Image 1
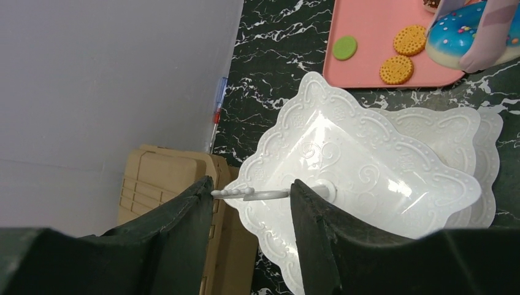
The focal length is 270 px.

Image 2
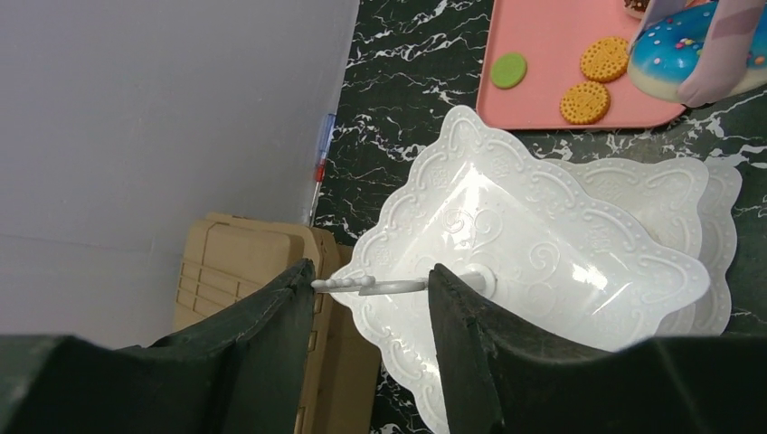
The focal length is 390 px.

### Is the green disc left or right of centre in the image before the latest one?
Right

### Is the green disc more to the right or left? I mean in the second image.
Right

